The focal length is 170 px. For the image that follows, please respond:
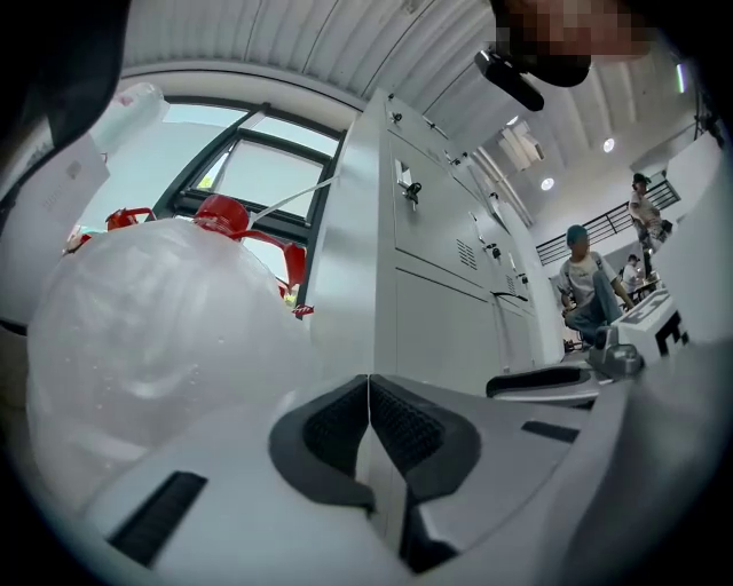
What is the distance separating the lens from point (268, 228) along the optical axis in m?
0.892

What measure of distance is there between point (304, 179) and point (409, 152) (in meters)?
1.062

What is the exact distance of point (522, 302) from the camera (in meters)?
0.502

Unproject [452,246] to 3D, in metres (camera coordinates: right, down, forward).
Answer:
(0.176, -0.094, 0.325)

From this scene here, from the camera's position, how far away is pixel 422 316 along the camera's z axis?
0.223m

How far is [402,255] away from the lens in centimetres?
23.9

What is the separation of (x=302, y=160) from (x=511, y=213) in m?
1.639

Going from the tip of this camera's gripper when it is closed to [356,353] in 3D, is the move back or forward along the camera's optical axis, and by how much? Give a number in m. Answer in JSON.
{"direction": "forward", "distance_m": 0.089}

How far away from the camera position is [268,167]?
1017 mm

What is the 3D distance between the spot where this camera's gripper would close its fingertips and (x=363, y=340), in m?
0.084

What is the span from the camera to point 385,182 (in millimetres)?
280

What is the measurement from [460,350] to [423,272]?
137 mm

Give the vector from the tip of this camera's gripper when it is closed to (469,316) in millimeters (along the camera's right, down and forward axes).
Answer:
(175, -11, 171)

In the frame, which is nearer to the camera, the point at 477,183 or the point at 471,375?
the point at 471,375

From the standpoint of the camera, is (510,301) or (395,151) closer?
(395,151)

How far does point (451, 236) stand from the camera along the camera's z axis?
1.106ft

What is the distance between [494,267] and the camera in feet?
1.389

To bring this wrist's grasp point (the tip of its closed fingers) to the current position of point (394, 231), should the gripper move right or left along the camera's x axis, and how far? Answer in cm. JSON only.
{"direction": "right", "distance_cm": 3.4}

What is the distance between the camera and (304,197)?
108.8 centimetres

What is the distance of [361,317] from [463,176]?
77.6 centimetres

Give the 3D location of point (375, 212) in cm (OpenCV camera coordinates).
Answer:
(1.3, -12.3, 24.9)

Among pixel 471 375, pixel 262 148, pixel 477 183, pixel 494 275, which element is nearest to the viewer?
pixel 471 375

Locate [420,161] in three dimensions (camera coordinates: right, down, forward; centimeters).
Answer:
(15.3, -36.9, 40.7)

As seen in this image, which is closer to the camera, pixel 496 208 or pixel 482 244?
pixel 482 244

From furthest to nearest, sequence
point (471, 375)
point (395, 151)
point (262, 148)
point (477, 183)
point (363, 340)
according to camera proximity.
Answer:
point (262, 148) > point (477, 183) > point (395, 151) > point (471, 375) > point (363, 340)

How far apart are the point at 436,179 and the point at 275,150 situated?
144.2 cm

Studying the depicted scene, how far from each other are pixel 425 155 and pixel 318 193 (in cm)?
84.7
